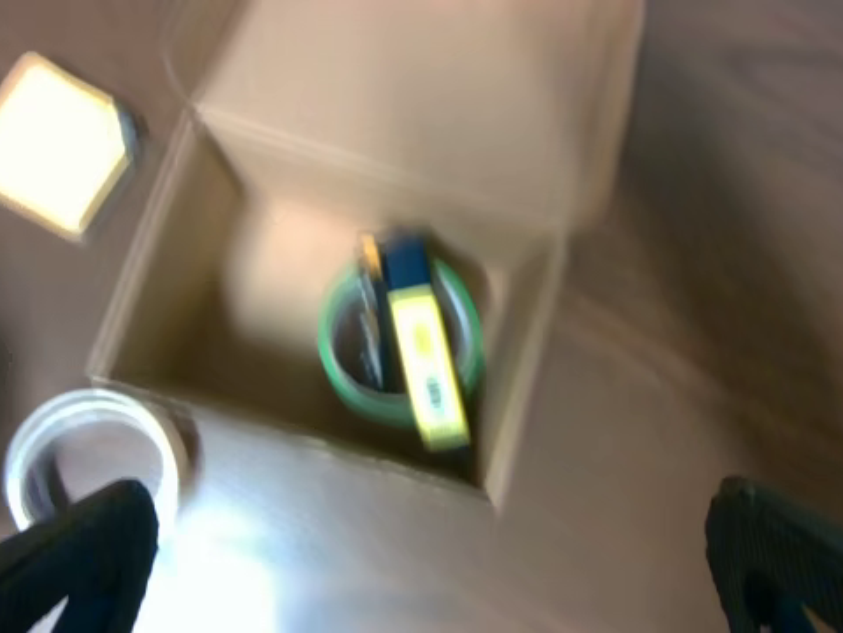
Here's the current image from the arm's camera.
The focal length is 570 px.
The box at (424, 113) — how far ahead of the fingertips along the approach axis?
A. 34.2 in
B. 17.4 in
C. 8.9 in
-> C
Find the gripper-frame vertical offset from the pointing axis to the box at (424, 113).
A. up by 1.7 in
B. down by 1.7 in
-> A
